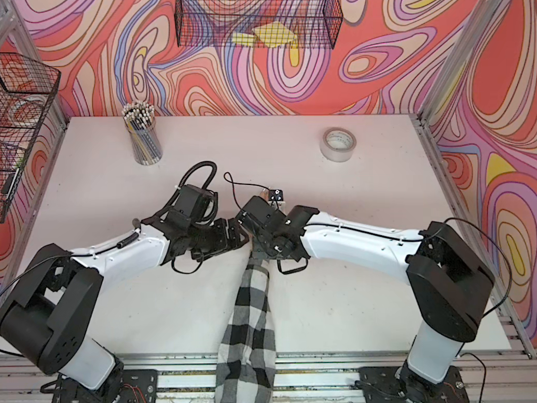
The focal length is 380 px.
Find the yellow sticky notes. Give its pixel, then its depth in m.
(274, 34), 0.926 m
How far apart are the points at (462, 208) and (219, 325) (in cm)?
75.5
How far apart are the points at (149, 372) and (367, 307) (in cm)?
48.7
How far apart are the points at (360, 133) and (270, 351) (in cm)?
71.1
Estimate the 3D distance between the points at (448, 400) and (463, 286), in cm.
41.2
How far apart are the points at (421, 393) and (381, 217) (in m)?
0.435
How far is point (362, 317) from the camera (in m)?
0.846
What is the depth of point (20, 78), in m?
0.992
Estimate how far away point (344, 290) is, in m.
0.880
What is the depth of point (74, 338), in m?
0.463
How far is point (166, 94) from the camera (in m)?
1.196
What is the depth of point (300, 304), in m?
0.862
